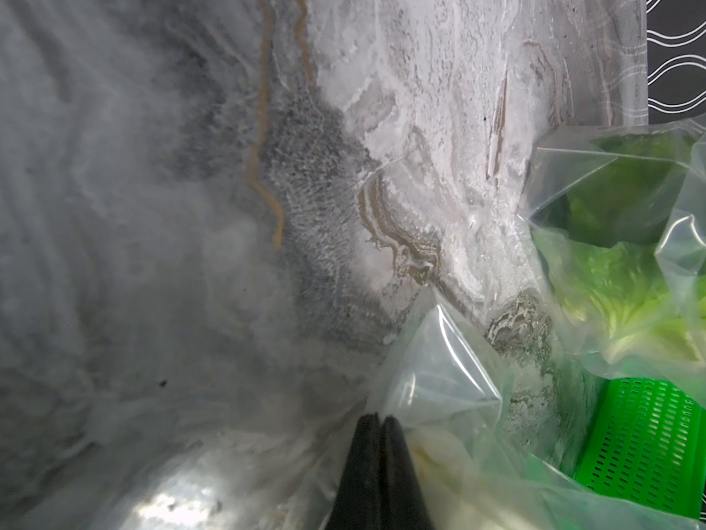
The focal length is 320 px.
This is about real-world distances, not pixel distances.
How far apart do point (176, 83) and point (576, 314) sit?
0.244 metres

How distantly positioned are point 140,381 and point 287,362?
37 millimetres

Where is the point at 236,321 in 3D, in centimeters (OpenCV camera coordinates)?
(-3.1, 1.4, 9.2)

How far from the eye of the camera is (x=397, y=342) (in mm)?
133

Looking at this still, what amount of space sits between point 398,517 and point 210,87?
0.315 ft

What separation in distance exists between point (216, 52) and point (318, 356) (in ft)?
0.277

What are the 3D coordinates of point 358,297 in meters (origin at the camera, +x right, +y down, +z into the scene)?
(0.003, 0.011, 0.116)

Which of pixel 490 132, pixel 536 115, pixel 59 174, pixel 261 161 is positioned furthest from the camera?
pixel 536 115

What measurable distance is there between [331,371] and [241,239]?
53mm

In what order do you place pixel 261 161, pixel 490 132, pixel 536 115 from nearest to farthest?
pixel 261 161 → pixel 490 132 → pixel 536 115

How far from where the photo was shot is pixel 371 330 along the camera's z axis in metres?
0.123

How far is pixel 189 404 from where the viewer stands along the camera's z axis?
88mm

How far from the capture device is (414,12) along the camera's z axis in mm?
111

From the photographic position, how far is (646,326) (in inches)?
6.64

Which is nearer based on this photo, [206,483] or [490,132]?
[206,483]

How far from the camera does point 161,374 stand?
83 millimetres

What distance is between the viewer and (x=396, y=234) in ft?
0.404

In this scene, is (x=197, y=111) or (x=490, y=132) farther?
(x=490, y=132)

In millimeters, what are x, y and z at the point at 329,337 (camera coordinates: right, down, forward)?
(-8, 23, 112)

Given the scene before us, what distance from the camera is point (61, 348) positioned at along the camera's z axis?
2.81 inches

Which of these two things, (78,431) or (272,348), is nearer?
(78,431)

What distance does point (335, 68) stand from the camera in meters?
0.097

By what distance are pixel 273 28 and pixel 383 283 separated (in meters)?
0.082
